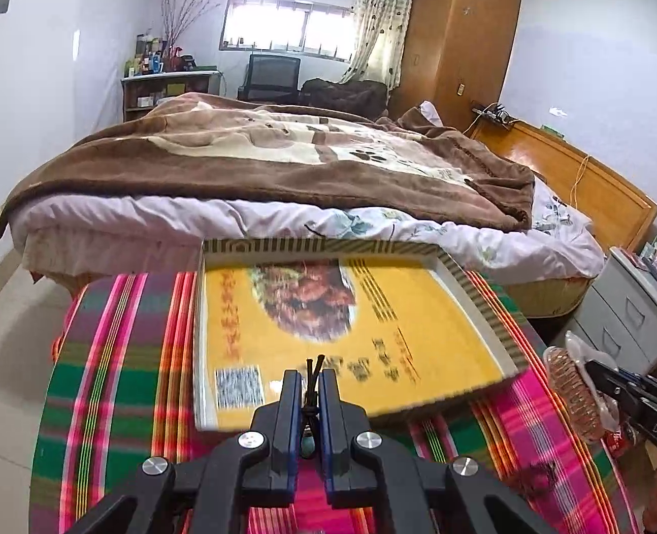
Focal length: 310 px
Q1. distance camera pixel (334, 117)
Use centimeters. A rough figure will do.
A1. 179 centimeters.

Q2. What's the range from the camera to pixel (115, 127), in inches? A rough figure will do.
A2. 28 inches.

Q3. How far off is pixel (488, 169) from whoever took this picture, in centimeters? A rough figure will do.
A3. 132 centimeters.

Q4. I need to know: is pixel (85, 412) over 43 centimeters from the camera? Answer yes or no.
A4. No.

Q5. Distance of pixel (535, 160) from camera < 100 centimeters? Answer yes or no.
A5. No.

